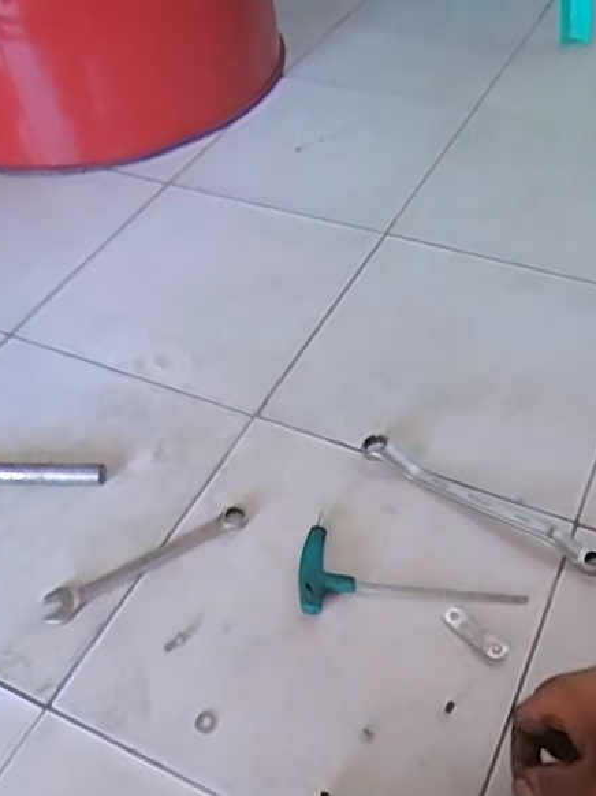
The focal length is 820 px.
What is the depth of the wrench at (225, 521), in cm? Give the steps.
Edge pixels: (42, 615), (241, 507)
Physical span across the view ≈ 18.5 cm
Span in the image = √((241 − 42)² + (615 − 507)²) = 226 px
Depth = focal length × physical span ÷ span in the image = 820 × 18.5 ÷ 226 = 67.1 cm
